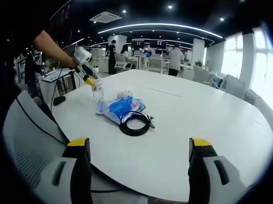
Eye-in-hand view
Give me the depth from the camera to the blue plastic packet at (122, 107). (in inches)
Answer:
14.1 in
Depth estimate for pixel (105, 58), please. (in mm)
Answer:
4207 mm
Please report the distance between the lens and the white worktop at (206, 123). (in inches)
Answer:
12.9 in
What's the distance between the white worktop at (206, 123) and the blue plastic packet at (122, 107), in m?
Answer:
0.393 m
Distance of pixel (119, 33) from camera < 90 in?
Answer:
No
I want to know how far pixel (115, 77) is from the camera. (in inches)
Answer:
34.4 in
